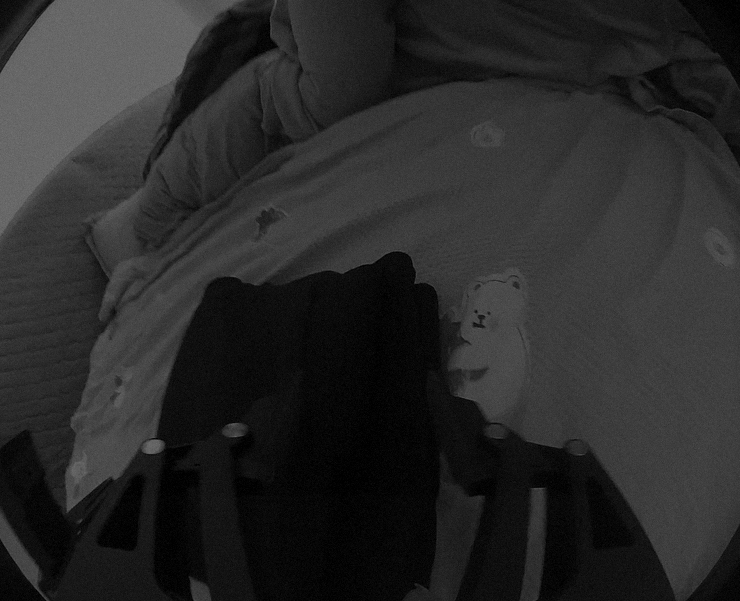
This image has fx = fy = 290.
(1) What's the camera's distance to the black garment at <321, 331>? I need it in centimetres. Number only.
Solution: 15.5
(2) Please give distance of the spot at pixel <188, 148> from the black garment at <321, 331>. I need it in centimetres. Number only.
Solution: 48.4
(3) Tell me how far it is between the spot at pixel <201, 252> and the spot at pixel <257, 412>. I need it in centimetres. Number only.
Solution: 41.0
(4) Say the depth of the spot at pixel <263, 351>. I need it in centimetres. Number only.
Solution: 16.3
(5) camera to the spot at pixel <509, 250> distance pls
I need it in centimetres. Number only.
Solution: 17.3
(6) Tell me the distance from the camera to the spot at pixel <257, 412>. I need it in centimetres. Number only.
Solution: 8.9
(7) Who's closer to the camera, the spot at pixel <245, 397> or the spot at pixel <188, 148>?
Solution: spot at pixel <245, 397>
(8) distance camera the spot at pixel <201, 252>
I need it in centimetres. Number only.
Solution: 40.6
